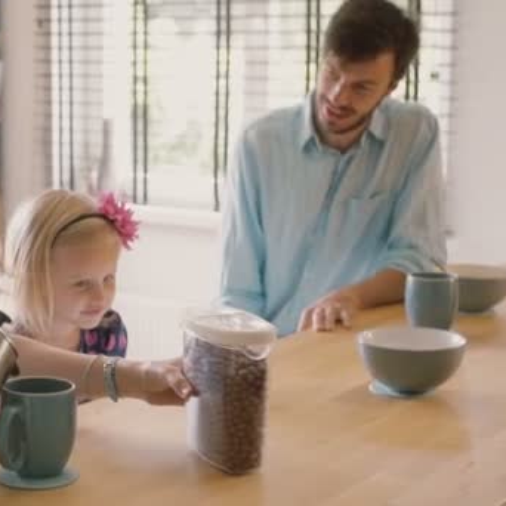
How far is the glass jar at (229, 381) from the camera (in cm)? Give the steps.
Opposite edges: (235, 308), (216, 469)
Actual size ≈ 17.8 cm
Size in the image = √((235 - 216)² + (469 - 308)²) = 162 px
Focal length ≈ 1150 px
Depth = focal length · actual size / size in the image = 1150 · 17.8 / 162 = 126.4 cm
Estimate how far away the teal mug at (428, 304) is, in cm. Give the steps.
Opposite edges: (431, 271), (432, 328)
Actual size ≈ 9.7 cm
Size in the image = √((432 - 431)² + (328 - 271)²) = 57 px
Depth = focal length · actual size / size in the image = 1150 · 9.7 / 57 = 195.7 cm
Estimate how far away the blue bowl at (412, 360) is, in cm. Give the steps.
Opposite edges: (357, 343), (467, 343)
Actual size ≈ 14.9 cm
Size in the image = 467 - 357 = 110 px
Depth = focal length · actual size / size in the image = 1150 · 14.9 / 110 = 155.8 cm
